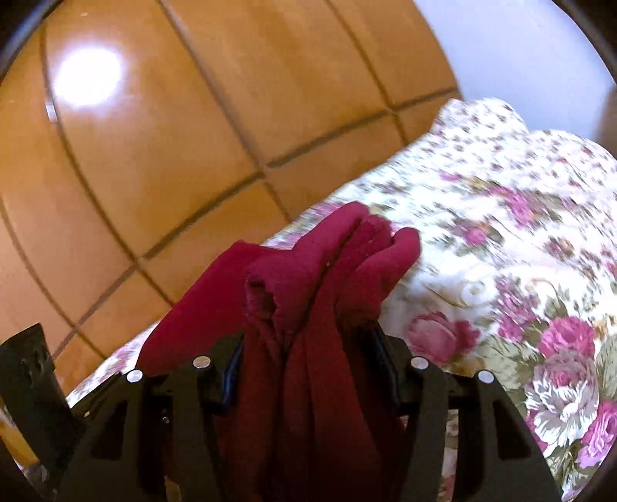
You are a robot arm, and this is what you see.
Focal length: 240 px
Operator: At what distance from the camera does pixel <282, 125> appear? Answer in a sentence.
Robot: Pixel <282, 125> is at a depth of 0.473 metres.
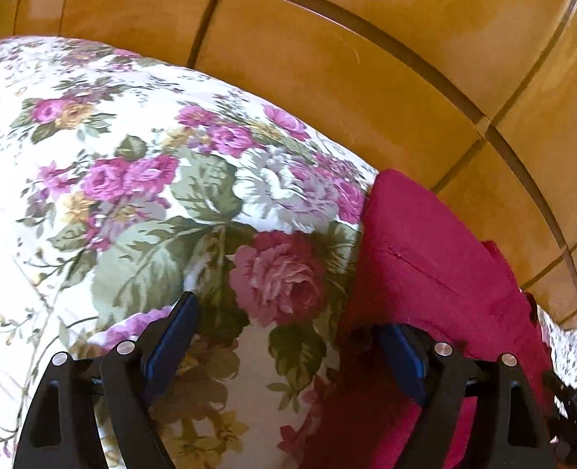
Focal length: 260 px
Operator: At what distance from the camera does pixel <330, 233> appear? Answer in a sentence.
Robot: Pixel <330, 233> is at a depth of 0.163 metres.
